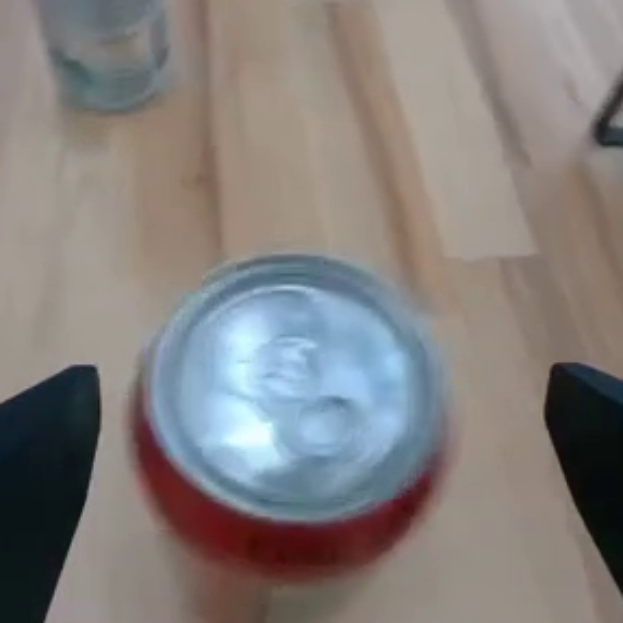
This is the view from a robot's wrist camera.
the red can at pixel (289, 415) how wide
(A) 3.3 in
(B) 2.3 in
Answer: B
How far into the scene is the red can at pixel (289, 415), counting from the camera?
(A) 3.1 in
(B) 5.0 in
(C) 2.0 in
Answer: B
